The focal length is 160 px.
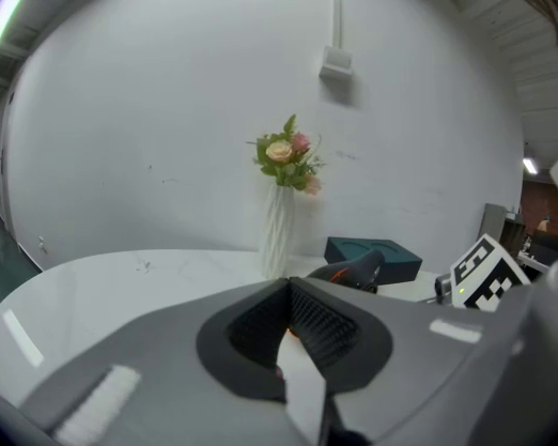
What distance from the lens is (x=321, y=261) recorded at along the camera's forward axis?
1.533ft

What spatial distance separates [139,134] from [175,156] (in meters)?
0.169

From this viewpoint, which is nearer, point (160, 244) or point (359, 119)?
point (359, 119)

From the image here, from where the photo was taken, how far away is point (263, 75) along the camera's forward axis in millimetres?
337

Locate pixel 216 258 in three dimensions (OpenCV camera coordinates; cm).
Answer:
(-16.5, 9.6, 41.5)

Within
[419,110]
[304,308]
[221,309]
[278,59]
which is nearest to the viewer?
[221,309]

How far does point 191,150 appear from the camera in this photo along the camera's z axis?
397 millimetres

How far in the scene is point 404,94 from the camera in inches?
13.52

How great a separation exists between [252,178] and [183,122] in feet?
0.879

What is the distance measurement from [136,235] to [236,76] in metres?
0.615

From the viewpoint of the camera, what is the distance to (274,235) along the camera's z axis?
318 mm

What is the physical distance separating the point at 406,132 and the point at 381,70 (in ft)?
0.726

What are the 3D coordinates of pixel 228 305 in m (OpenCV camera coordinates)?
(-0.024, 0.039, 0.071)

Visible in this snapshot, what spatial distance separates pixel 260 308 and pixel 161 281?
1.072 ft

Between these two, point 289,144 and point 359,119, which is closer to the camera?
point 289,144

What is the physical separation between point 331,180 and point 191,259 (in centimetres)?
43.1

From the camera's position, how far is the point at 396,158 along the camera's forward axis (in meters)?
0.410

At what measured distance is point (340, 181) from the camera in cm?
42.9

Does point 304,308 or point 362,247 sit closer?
point 304,308

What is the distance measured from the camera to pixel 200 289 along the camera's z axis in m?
0.298

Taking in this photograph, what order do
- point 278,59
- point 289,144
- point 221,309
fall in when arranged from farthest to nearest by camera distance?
point 278,59 > point 289,144 > point 221,309

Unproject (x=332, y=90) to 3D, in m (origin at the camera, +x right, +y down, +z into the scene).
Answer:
(0.153, -0.370, 0.350)

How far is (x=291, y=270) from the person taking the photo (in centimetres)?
40.9
